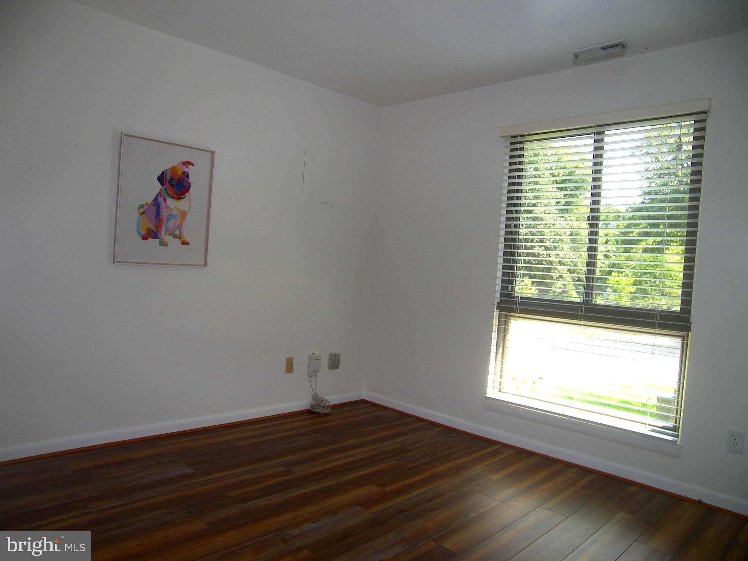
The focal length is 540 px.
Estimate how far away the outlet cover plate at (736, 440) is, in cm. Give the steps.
Edges: (735, 430), (735, 453)
Real size ≈ 11.5 cm
Size in pixels = 453 - 430 = 23 px
Distance = focal length · real size / size in pixels = 540 · 11.5 / 23 = 270.0 cm
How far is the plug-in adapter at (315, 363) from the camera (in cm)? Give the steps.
Edges: (314, 353), (313, 376)
Real size ≈ 18.0 cm
Size in pixels = √((314 - 313)² + (376 - 353)²) = 23 px
Distance = focal length · real size / size in pixels = 540 · 18.0 / 23 = 422.6 cm
